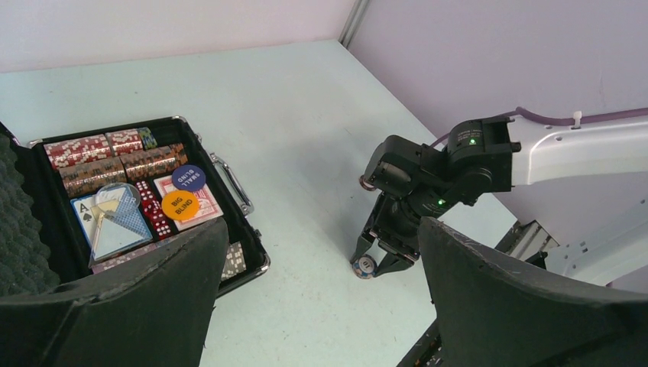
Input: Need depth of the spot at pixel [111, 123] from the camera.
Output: approximately 52.8 centimeters
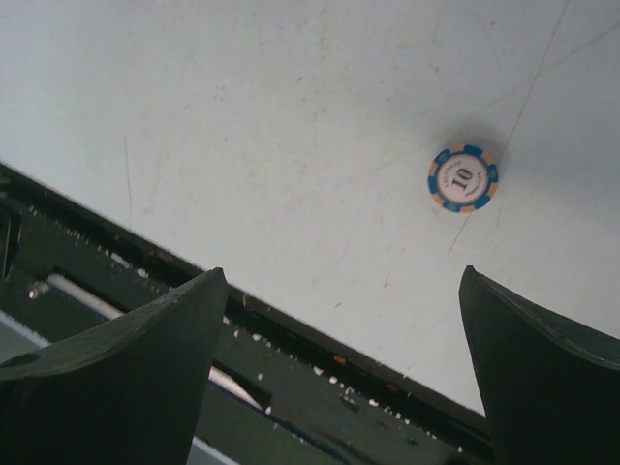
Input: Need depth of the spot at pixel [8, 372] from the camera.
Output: approximately 6.6 centimeters
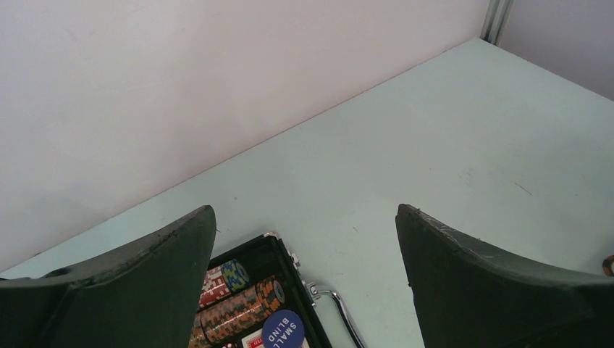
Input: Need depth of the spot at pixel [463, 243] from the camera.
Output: approximately 9.5 centimeters
